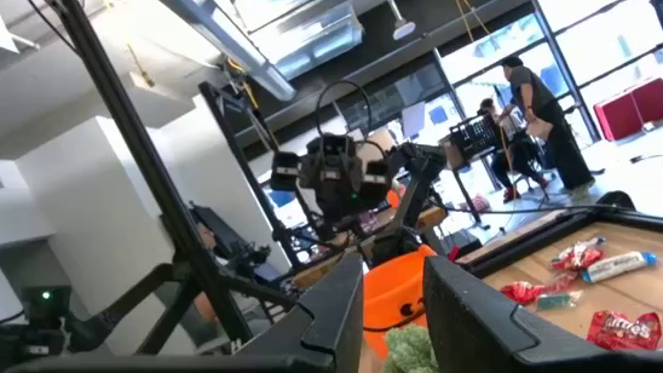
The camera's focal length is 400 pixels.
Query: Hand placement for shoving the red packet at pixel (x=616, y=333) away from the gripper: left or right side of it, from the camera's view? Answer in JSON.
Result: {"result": "left"}
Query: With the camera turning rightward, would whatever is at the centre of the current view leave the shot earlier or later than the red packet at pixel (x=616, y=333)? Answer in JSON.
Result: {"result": "earlier"}
